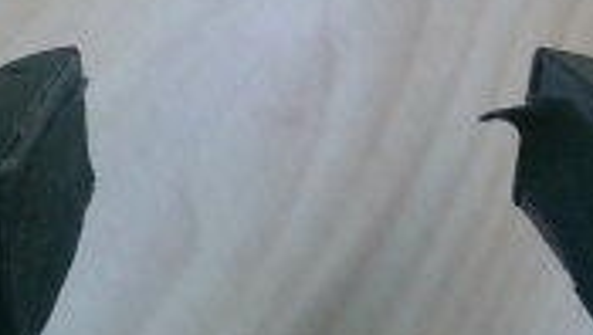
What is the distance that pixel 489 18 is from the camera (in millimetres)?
182

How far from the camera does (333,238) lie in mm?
165

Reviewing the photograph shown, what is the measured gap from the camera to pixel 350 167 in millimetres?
170

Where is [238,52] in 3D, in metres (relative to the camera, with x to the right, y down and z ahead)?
(-0.015, -0.029, 0.182)

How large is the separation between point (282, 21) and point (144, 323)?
0.080 meters

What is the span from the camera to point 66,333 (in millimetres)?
161

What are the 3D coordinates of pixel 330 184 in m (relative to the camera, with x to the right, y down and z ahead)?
(0.007, 0.004, 0.169)

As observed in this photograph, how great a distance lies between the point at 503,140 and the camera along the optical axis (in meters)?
0.171

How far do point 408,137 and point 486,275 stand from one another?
0.115 ft

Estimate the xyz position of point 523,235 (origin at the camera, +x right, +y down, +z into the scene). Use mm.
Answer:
(49, 14, 163)

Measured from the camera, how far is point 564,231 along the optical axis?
10.2cm

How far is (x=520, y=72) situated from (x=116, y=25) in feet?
0.331

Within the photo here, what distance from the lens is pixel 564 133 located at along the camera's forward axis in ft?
0.333

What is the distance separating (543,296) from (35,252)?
112 millimetres

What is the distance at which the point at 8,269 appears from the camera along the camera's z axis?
0.075m

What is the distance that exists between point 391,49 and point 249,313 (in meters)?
0.072

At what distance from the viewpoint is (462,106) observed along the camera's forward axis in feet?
0.571
